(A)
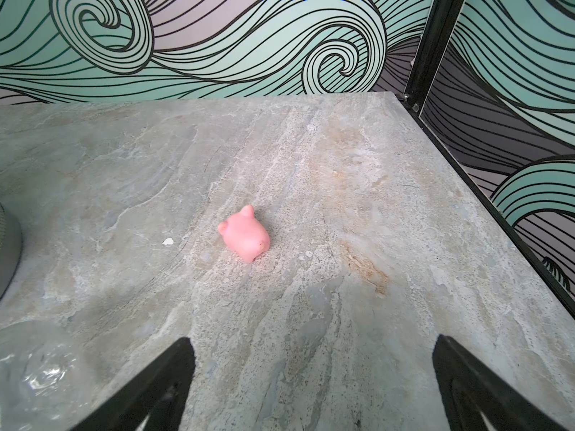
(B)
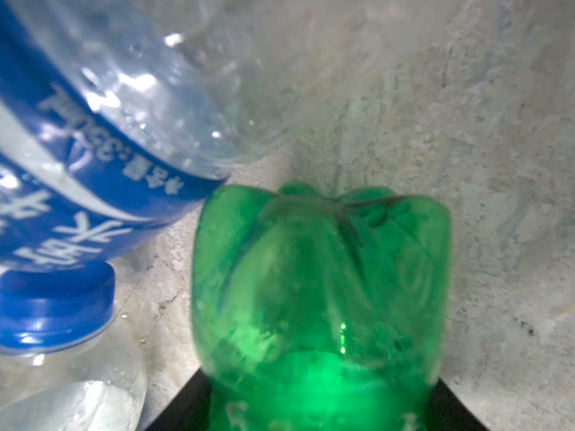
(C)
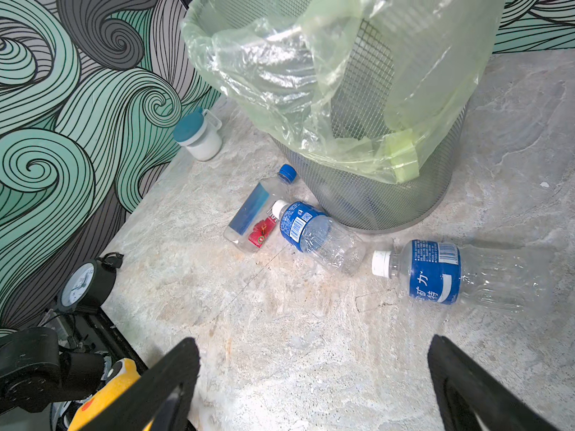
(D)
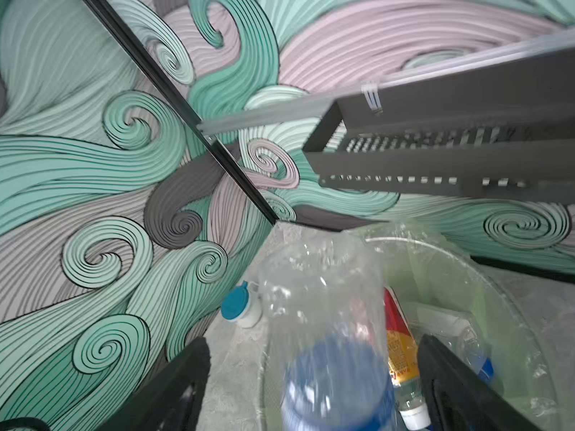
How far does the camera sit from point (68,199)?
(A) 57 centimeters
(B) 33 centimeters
A
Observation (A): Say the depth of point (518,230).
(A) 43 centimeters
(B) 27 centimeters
B
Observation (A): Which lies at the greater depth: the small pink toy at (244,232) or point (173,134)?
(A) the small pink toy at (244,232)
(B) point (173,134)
B
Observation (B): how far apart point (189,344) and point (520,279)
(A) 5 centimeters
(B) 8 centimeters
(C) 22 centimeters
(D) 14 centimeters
D
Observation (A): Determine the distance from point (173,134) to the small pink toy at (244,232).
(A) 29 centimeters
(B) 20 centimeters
B
